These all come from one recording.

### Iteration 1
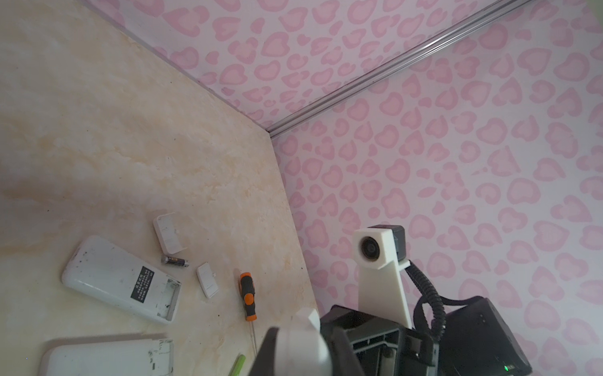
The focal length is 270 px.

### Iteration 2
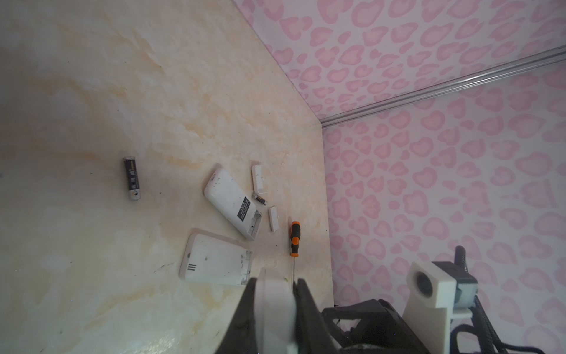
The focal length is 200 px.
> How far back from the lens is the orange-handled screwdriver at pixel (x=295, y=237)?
48.7 centimeters
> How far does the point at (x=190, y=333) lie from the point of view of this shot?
24.4 centimeters
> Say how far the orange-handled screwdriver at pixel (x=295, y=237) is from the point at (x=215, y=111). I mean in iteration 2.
32.5 centimeters
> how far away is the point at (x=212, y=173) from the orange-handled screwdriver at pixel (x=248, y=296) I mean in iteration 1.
23.7 centimeters
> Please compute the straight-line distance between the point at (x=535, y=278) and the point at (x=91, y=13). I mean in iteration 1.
105.1 centimeters
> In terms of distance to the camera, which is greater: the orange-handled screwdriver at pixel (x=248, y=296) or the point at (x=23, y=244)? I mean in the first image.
the orange-handled screwdriver at pixel (x=248, y=296)
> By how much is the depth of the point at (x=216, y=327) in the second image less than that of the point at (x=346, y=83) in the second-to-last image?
60.0 centimeters
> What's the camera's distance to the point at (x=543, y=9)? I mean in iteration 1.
72.4 centimeters
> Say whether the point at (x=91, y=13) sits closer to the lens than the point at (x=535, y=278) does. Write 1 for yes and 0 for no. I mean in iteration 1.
1
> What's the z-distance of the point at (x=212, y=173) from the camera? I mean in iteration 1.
54.9 centimeters
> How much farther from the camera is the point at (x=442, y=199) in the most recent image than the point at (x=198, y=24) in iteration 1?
14.8 centimeters
